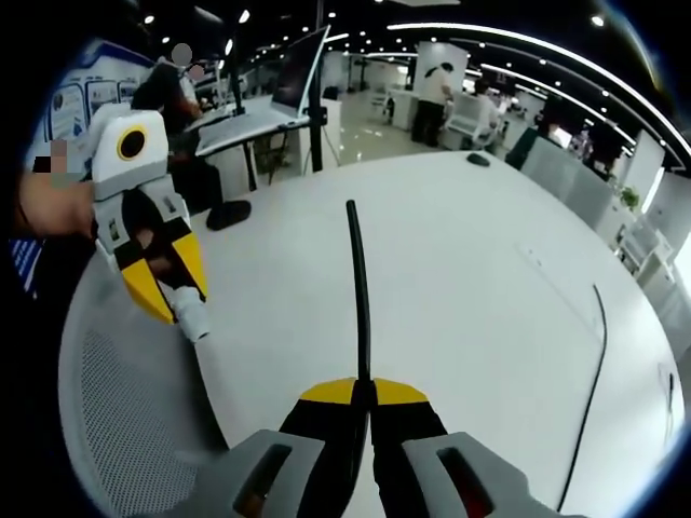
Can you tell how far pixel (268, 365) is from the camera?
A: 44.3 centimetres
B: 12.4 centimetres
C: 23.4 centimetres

C

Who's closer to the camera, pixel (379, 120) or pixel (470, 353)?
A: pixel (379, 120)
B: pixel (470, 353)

B

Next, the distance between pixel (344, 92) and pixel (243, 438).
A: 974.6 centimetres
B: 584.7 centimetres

B

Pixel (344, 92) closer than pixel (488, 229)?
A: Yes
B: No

B

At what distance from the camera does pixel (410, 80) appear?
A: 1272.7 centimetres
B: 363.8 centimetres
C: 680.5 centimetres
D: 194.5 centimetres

B

